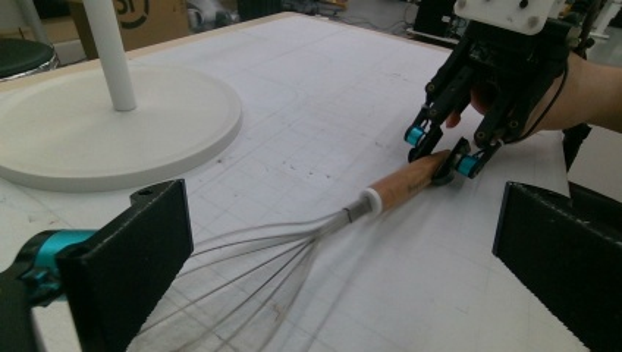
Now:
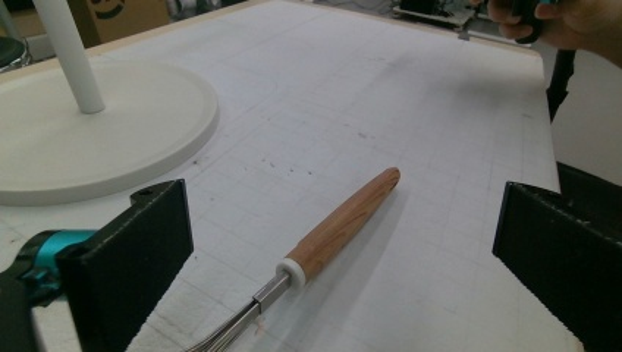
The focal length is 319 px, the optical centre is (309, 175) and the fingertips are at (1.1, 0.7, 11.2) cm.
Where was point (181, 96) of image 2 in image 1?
[207, 99]
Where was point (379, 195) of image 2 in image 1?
[394, 200]
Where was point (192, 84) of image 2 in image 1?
[218, 89]
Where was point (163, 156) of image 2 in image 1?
[191, 153]
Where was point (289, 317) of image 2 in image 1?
[308, 307]
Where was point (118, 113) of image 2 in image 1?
[148, 112]
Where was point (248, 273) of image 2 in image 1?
[270, 264]
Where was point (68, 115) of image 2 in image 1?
[102, 112]
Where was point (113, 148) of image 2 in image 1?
[145, 144]
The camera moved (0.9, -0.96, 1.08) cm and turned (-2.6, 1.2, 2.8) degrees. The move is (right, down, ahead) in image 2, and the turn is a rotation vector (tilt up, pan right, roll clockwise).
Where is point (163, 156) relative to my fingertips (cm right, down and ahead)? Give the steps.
In image 1: (191, 153)
Lens distortion: small
Corrected for the turn = (191, 153) rotated by (2.6, -1.2, -2.8) degrees = (182, 144)
Disparity in x = 182 - 163 = 19 px
Pixels from centre = 182 - 309 = -127 px
Depth = (focal length * move right - pixels from centre * move ahead) / disparity = (319 * 0.9 - (-127) * 1.08) / 19 = (287.1 - (-137.16)) / 19 = 424.26 / 19 = 22.3 cm
Right of the camera = (x - centre x) * depth / focal length = (163 - 309) * 22.3 / 319 = -10.2 cm
Down from the camera = (y - centre y) * depth / focal length = (156 - 175) * 22.3 / 319 = -1.3 cm
From the fingertips = (right, down, depth) - fingertips = (-10.2, -1.3, 22.3) - (1.1, 0.7, 11.2) = (-11.3, -2.0, 11.1) cm
Between the fingers? no
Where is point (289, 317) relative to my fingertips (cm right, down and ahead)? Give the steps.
In image 1: (308, 307)
Lens distortion: small
Corrected for the turn = (308, 307) rotated by (2.6, -1.2, -2.8) degrees = (307, 290)
Disparity in y = 290 - 317 = -27 px
Pixels from centre = 290 - 175 = 115 px
Depth = (focal length * move down - pixels from centre * move ahead) / disparity = (319 * (-0.96) - 115 * 1.08) / (-27) = (-306.24 - 124.2) / (-27) = -430.44 / (-27) = 15.9 cm
Right of the camera = (x - centre x) * depth / focal length = (289 - 309) * 15.9 / 319 = -1.0 cm
Down from the camera = (y - centre y) * depth / focal length = (317 - 175) * 15.9 / 319 = 7.1 cm
From the fingertips = (right, down, depth) - fingertips = (-1.0, 7.1, 15.9) - (1.1, 0.7, 11.2) = (-2.1, 6.4, 4.7) cm
Between the fingers? no
